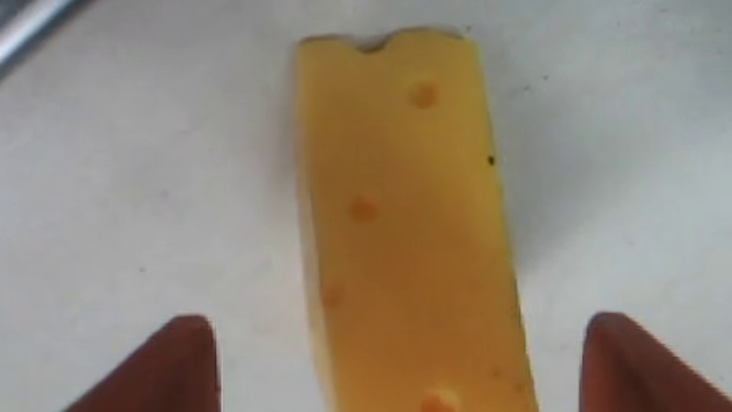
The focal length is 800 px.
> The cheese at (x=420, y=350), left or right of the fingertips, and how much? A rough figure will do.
3 millimeters right
